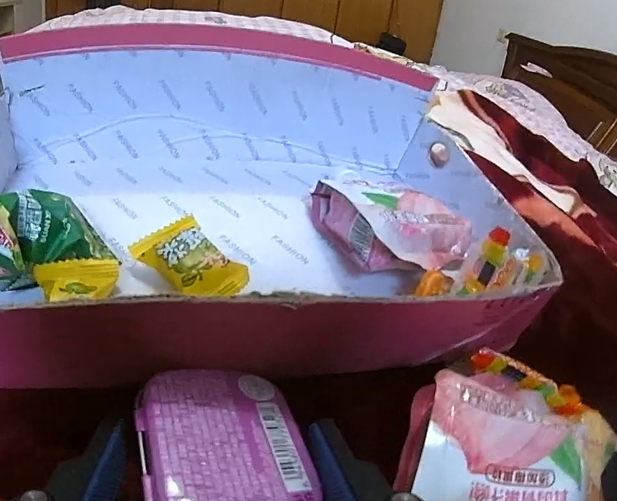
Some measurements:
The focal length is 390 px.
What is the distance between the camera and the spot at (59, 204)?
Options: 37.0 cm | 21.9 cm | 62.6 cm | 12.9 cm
12.9 cm
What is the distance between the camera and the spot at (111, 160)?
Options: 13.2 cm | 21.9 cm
21.9 cm
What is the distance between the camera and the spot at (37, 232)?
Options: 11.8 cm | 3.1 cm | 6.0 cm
11.8 cm
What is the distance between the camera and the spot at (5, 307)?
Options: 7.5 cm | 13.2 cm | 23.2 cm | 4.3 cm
7.5 cm
